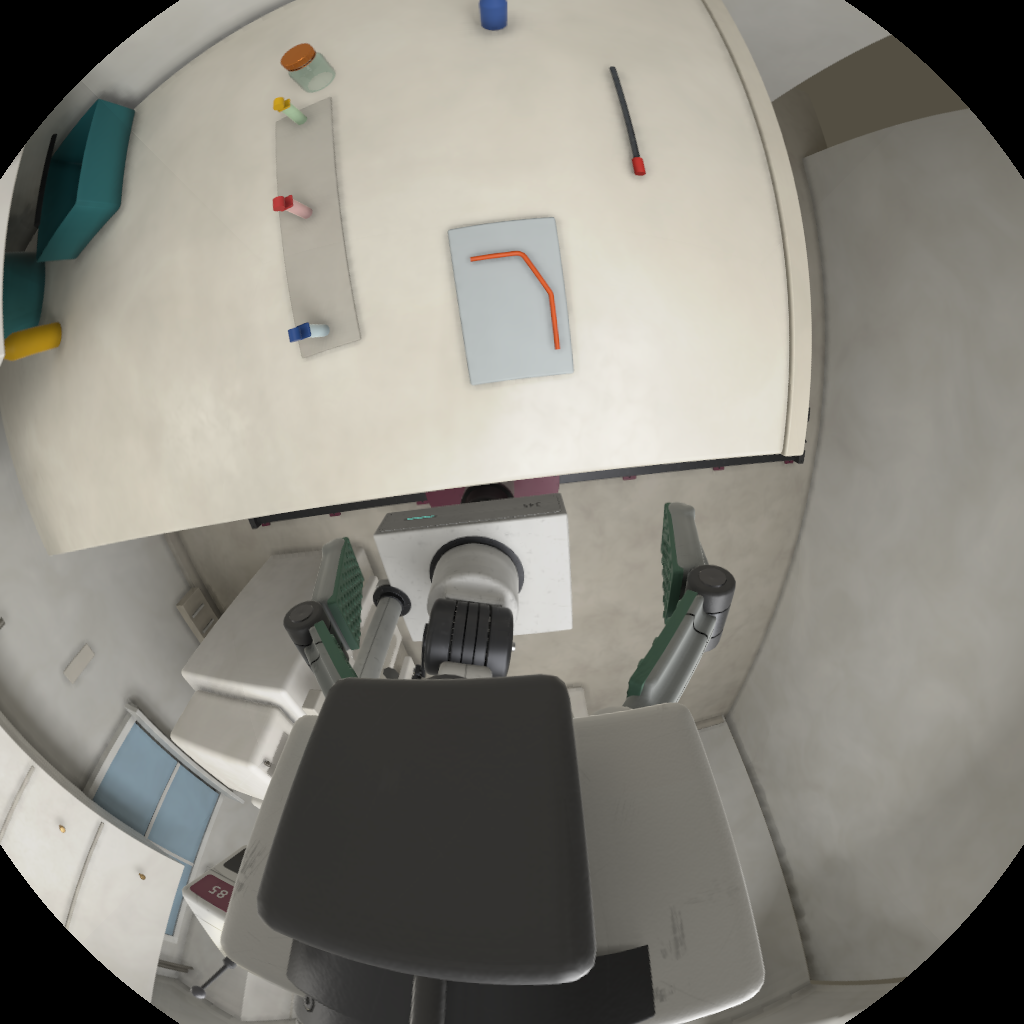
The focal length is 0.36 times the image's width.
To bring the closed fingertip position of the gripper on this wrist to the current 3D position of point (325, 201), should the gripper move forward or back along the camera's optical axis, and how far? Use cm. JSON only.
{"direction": "forward", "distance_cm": 17.7}

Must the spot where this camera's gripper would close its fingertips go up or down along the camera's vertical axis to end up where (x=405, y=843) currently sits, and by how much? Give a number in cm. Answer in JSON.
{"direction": "down", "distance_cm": 1.6}

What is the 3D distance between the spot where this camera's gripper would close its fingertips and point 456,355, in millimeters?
378

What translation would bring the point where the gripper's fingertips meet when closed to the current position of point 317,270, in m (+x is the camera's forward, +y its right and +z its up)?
(0.226, -0.267, 0.349)

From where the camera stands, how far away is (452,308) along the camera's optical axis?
1.399 feet

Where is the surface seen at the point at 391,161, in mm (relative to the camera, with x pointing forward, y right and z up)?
(319, -164, 477)

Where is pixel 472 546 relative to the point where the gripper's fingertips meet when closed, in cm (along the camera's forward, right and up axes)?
(51.9, -7.0, -5.0)

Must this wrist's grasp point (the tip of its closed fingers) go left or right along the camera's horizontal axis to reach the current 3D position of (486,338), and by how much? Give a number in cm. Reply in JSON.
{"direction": "left", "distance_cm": 3.0}

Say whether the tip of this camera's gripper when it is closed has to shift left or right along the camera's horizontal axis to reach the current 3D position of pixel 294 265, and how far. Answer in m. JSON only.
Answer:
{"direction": "left", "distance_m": 0.306}

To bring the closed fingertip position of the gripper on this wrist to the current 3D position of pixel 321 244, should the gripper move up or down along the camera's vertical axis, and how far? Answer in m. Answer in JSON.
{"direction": "up", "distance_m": 0.384}

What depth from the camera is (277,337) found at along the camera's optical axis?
42.7 centimetres

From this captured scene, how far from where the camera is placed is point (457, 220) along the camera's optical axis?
370 millimetres

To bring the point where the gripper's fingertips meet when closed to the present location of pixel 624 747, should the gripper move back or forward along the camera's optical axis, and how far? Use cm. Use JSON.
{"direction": "back", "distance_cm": 11.0}

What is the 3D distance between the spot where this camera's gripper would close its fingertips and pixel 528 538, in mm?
536

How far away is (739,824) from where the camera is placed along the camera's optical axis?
160.0 centimetres

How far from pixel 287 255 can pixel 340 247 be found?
0.089 metres

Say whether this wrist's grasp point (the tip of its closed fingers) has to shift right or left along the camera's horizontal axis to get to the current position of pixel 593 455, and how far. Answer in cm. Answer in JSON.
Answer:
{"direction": "right", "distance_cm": 12.1}

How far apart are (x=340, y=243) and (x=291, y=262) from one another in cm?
8.2

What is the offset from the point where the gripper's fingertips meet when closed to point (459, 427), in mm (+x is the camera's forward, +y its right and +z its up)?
(344, -70, 132)

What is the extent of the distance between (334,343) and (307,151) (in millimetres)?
330
